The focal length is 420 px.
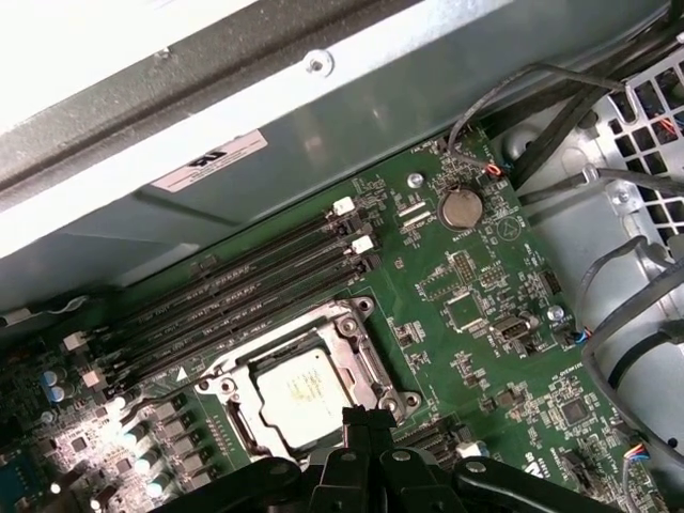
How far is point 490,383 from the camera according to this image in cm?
22.1

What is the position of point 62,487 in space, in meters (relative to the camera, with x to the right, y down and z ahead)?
(-0.143, 0.116, 0.214)

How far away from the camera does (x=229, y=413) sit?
0.704ft

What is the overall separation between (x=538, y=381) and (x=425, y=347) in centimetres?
6.2

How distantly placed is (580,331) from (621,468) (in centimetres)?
9.0

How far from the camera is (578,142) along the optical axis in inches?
9.28

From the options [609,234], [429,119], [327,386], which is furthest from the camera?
[609,234]

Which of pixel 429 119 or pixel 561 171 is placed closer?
pixel 429 119

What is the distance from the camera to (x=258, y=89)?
71 millimetres

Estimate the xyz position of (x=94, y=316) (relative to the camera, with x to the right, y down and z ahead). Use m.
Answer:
(-0.130, 0.029, 0.220)

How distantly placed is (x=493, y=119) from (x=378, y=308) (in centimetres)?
12.3

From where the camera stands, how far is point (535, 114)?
0.23 metres

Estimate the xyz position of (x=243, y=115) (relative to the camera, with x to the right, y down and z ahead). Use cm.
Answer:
(-1.7, -2.5, 7.1)

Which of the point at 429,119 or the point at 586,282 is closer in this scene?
the point at 429,119

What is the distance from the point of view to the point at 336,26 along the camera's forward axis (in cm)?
7.1

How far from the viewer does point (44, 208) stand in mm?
71

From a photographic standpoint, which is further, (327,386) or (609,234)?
(609,234)

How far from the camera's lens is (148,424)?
0.22 meters

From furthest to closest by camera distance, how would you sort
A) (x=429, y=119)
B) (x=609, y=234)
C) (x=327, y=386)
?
1. (x=609, y=234)
2. (x=327, y=386)
3. (x=429, y=119)

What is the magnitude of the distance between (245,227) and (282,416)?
0.10 metres

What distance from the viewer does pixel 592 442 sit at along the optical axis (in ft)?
0.73

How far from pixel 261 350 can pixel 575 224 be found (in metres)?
0.18
